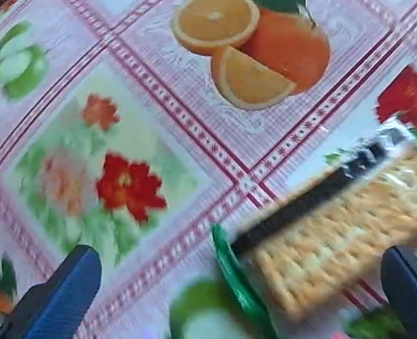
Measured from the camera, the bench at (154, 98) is 0.179 m away.
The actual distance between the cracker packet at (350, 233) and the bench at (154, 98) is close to 0.118 m.
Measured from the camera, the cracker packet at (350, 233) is 0.122 m away.
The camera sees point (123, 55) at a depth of 0.188 m.
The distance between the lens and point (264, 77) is 0.168 m.
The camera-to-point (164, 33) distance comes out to 0.185 m.
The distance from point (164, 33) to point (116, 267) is 0.130 m.
